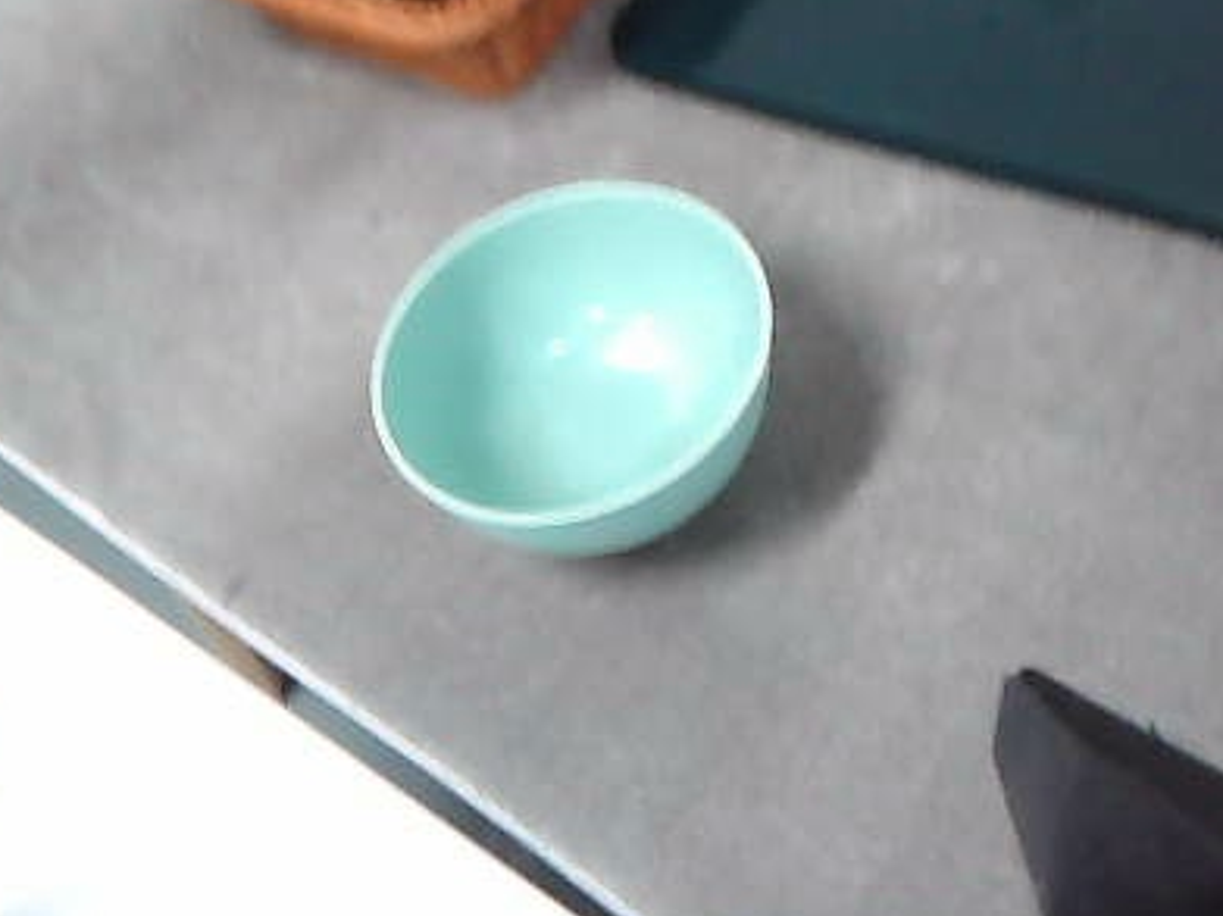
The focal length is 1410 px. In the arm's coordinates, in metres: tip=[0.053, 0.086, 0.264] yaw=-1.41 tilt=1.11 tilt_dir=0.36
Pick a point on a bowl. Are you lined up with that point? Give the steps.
Bowl: pixel (570, 364)
Spot straight below the gripper: below the image
Error right in the image ≈ -0.060 m
Error up in the image ≈ 0.245 m
Image right, in the arm's axes = (cos(yaw), sin(yaw)) = (cos(-1.41), sin(-1.41)) = (0.160, -0.987)
Image up, in the arm's axes = (-sin(yaw), cos(yaw)) = (0.987, 0.160)
Move = error right × image right + error up × image up = -0.060 × (0.160, -0.987) + 0.245 × (0.987, 0.160) = (0.232, 0.098) m
Target = tip + move = (0.053, 0.086) + (0.232, 0.098) = (0.285, 0.184) m
Length of the move = √(0.232² + 0.098²) = 0.252 m
Lined up (within 0.02 m)? 0.252 ≥ 0.02, so no
